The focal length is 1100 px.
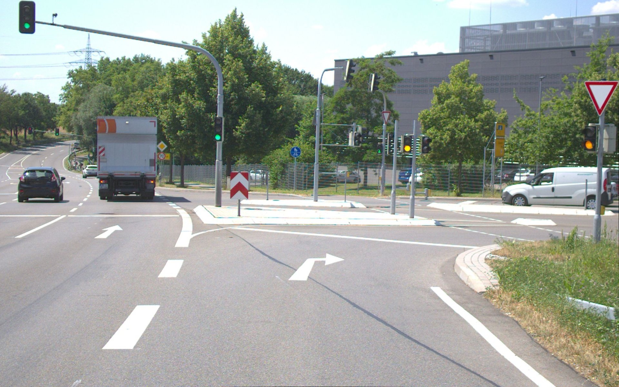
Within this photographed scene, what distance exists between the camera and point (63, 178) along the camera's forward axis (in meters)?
44.8

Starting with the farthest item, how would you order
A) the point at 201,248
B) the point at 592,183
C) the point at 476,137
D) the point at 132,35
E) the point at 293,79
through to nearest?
the point at 293,79
the point at 476,137
the point at 592,183
the point at 132,35
the point at 201,248

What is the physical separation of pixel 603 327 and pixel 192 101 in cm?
6046

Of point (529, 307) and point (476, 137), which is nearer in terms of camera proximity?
point (529, 307)

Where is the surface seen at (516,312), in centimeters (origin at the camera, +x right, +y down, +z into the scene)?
(221, 128, 1165)

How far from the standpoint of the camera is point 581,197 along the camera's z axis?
154 feet

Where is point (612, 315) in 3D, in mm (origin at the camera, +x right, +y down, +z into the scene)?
(2623, 1076, 9500)

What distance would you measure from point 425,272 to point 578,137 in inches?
2093

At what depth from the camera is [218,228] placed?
27.3m

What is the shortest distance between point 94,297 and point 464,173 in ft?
203

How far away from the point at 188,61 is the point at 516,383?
64.3 m

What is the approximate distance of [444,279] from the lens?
15.2 meters

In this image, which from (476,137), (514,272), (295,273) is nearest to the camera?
(514,272)

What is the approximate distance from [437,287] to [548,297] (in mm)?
2973

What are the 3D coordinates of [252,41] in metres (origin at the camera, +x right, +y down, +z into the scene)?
(-3.54, -9.44, 70.71)

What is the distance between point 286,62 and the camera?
71473 millimetres

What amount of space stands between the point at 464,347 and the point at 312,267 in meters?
7.43

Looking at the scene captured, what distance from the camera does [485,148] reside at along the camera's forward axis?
60235 mm

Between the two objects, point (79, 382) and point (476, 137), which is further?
point (476, 137)

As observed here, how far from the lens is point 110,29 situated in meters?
36.7

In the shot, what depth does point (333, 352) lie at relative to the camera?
9.27m

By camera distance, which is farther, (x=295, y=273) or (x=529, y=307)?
(x=295, y=273)

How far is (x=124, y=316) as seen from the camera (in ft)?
36.9
